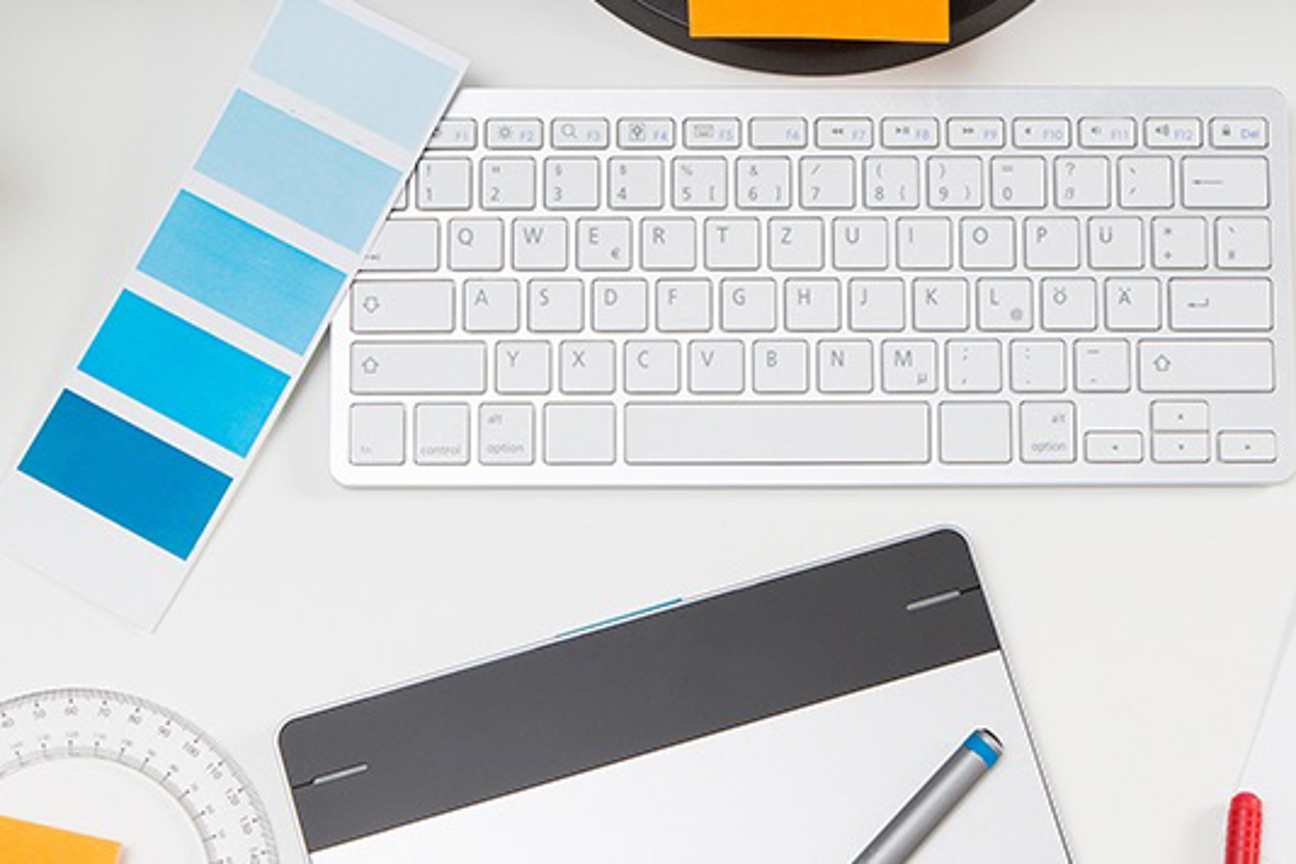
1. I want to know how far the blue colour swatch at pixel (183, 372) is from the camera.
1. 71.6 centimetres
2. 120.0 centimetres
1
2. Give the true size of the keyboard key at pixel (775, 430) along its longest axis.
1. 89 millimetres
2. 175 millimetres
1
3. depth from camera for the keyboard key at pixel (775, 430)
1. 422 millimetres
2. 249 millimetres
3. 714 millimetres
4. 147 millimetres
3
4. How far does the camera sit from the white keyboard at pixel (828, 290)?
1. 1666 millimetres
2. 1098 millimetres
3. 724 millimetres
3
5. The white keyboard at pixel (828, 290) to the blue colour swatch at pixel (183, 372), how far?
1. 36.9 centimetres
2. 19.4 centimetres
2
